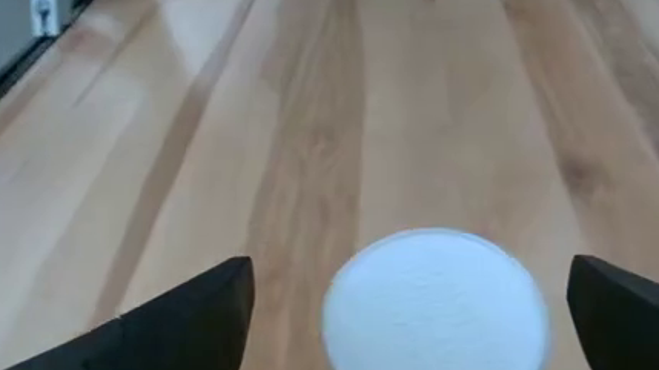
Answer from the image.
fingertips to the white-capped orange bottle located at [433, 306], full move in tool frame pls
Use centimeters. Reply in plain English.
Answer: The fingertips will meet the white-capped orange bottle located at [433, 306] after a gripper-frame move of 0.3 cm right, 0.1 cm down and 1.1 cm back.
